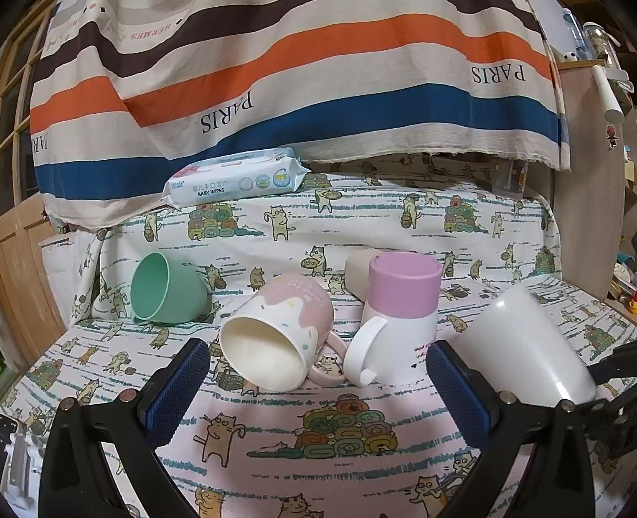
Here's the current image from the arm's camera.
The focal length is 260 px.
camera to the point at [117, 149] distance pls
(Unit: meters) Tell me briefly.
The distance from the camera to the point at [117, 149] is 0.278 meters.
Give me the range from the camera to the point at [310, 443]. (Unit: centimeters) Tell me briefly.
The estimated depth of the point at [310, 443] from the camera is 15.4 centimeters.
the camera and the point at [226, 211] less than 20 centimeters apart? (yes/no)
no
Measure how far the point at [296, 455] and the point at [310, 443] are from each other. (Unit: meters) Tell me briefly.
distance from the point at [296, 455] to the point at [310, 443] is roughly 0.015 meters
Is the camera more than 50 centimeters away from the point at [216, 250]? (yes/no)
no
